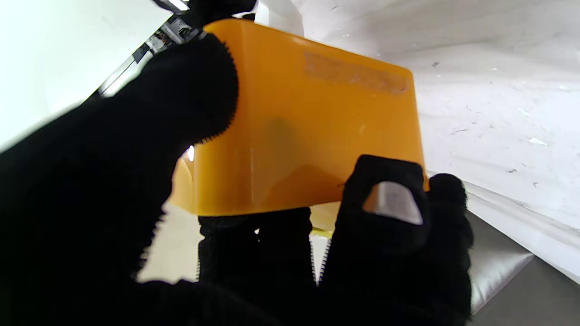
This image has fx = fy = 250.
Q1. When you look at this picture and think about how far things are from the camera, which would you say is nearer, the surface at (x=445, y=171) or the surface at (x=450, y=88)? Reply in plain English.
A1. Going with the surface at (x=450, y=88).

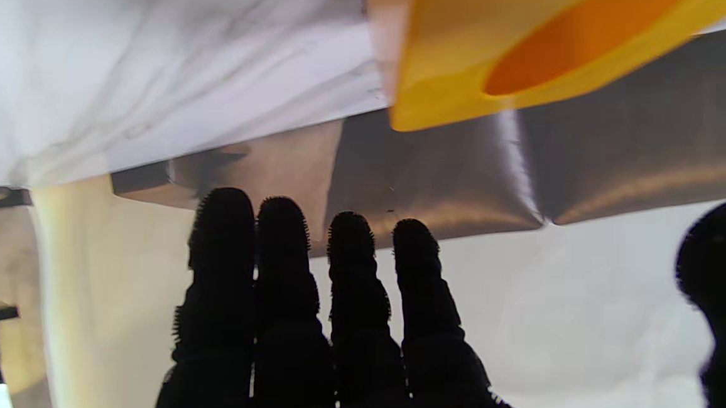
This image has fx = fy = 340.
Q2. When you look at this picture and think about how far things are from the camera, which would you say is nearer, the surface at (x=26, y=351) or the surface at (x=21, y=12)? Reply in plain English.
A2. Going with the surface at (x=21, y=12).

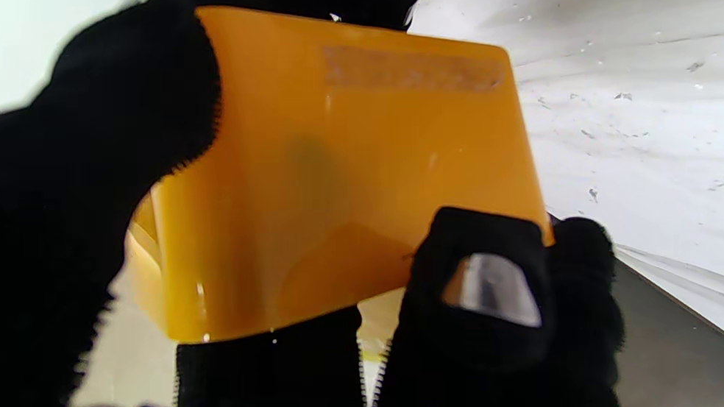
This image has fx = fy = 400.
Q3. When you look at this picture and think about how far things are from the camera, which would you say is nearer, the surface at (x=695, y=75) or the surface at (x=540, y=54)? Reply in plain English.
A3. Going with the surface at (x=695, y=75).

